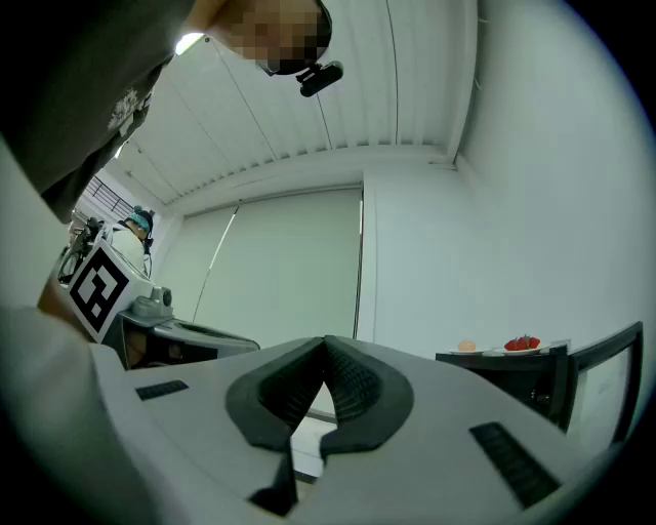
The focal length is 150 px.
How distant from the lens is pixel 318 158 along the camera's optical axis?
1568mm

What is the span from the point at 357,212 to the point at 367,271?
0.718 m

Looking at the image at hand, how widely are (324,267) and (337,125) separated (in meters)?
1.463

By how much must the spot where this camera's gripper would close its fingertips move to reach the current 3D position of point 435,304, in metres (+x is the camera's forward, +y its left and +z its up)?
(0.702, -0.632, -0.193)

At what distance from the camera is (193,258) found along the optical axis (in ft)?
6.112

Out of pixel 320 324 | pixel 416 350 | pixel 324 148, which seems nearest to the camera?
pixel 416 350

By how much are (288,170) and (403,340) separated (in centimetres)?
194.0

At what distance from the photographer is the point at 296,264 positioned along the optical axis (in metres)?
1.380

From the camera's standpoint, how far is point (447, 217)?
102.3 cm

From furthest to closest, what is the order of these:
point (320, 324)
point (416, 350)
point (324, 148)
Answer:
point (324, 148), point (320, 324), point (416, 350)

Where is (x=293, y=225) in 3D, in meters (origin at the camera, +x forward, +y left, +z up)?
(1.602, 0.383, 0.397)

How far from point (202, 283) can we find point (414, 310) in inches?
86.90

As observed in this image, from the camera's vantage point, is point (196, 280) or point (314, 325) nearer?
point (314, 325)

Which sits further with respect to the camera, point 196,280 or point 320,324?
point 196,280

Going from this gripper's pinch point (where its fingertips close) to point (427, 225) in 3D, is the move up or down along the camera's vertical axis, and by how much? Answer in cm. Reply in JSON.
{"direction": "up", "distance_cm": 33.4}

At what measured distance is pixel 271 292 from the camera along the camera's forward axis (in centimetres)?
131.9

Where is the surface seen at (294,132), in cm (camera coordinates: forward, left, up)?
(141.0, 38.8, 143.6)

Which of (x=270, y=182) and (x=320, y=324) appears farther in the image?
(x=270, y=182)

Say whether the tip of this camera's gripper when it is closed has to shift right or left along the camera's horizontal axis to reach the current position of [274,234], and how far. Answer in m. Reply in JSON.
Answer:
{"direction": "left", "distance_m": 0.593}

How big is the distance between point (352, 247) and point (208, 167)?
2.481m

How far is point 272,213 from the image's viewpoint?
5.835 feet

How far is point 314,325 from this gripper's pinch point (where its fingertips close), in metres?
1.094

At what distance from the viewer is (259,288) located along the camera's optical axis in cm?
136.5

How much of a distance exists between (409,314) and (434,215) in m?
0.786

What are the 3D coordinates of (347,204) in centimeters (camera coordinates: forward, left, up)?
(154.4, -18.7, 59.8)

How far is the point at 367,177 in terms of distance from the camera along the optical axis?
1.398 m

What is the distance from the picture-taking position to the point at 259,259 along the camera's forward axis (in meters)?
1.511
